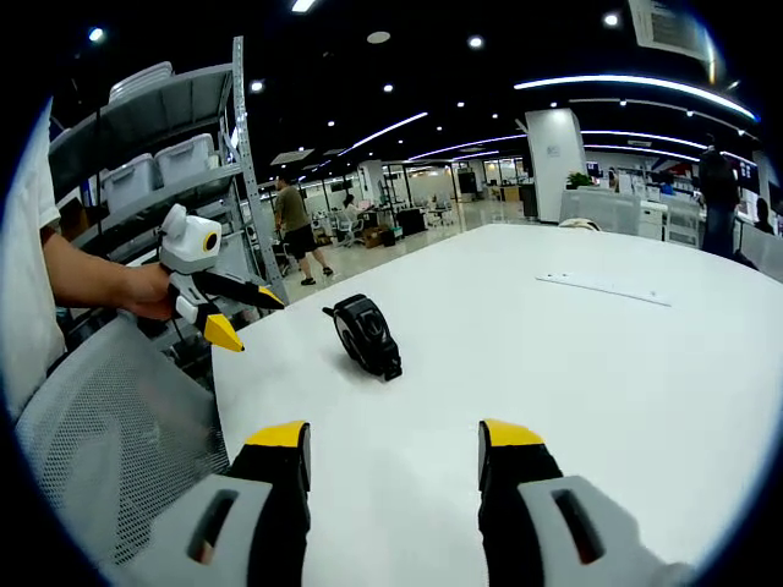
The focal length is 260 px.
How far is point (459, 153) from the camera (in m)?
5.146
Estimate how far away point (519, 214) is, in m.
4.826
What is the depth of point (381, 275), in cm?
67.9
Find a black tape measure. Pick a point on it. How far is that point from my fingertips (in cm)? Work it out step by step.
Where the fingertips would meet: at (403, 421), depth ≈ 12.5 cm
Black tape measure: at (360, 323), depth ≈ 28.9 cm
Ahead = object depth - fingertip depth = 28.9 - 12.5 = 16.4 cm
Right of the fingertips ≈ -4.4 cm
Down from the fingertips ≈ -3.9 cm
Distance = √(ahead² + right² + down²) = √(16.4² + (-4.4)² + (-3.9)²) = 17.4 cm
